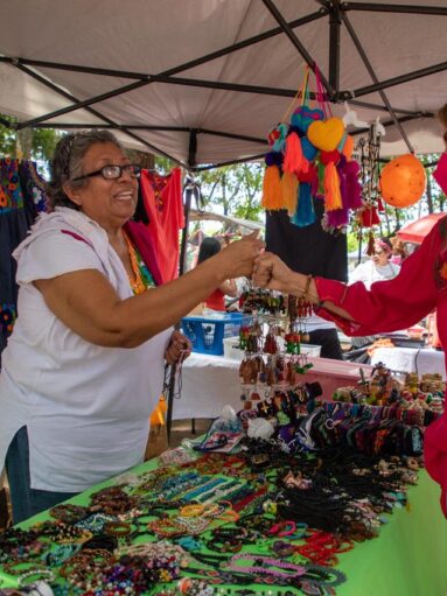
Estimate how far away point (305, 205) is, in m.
2.635
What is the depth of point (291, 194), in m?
2.584
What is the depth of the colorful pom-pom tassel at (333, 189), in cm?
253.7
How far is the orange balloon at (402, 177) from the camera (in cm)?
343.6
